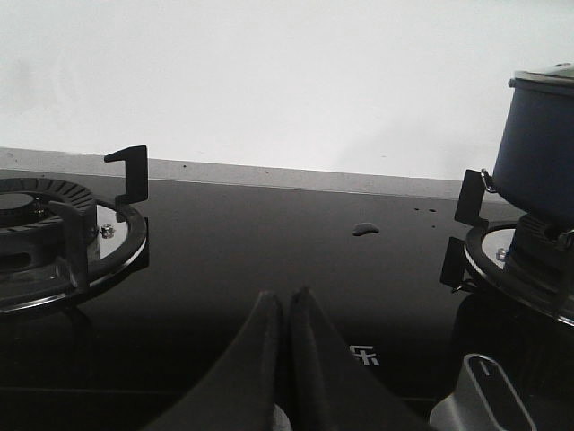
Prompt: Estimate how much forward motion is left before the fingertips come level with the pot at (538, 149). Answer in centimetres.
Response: Around 18.4 cm to go.

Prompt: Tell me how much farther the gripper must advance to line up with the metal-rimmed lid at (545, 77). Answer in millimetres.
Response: I'd say 192 mm.

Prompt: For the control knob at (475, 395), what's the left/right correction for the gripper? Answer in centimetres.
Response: It's 7.5 cm right.

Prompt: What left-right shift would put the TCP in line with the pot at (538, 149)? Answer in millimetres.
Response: For the pot at (538, 149): 167 mm right.

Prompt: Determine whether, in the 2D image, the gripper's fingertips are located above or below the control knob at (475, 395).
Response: The gripper's fingertips appear above the control knob at (475, 395) in the 2D image.

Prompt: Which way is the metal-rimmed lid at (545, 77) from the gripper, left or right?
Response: Right, judging by the image.

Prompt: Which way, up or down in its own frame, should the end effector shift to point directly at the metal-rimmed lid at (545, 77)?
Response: Move the gripper up.

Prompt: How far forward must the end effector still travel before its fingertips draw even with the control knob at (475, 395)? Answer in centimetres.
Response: 3.9 cm ahead.

